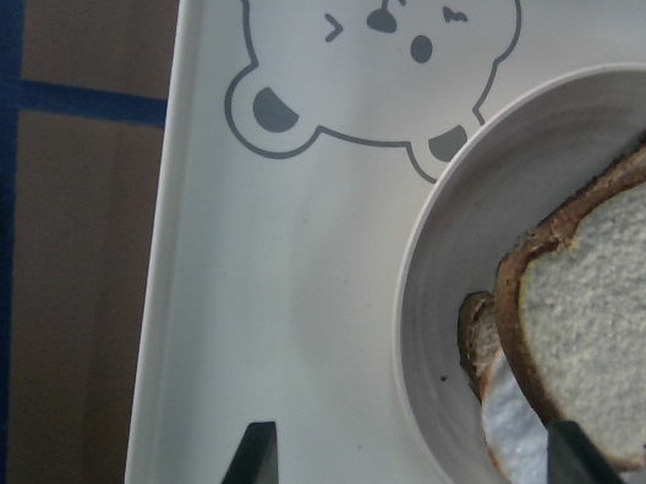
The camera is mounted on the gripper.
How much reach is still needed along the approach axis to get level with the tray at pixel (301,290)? about 0.062 m
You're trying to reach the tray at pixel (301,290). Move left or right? left
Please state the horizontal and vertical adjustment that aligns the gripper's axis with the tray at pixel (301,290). left: 0.038 m; up: 0.032 m
